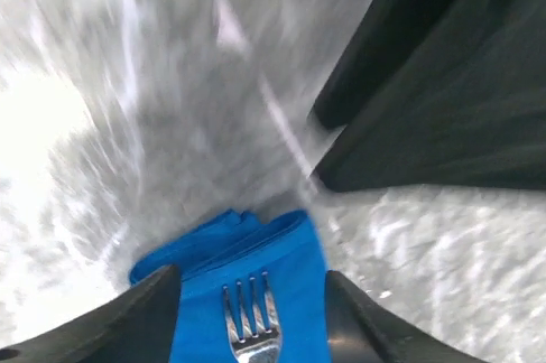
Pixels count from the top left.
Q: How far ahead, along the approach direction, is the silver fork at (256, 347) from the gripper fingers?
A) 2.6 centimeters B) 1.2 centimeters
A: B)
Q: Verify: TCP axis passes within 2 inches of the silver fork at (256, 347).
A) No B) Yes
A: A)
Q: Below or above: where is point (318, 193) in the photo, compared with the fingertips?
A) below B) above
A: B)
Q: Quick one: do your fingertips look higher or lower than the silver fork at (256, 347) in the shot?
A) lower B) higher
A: B)
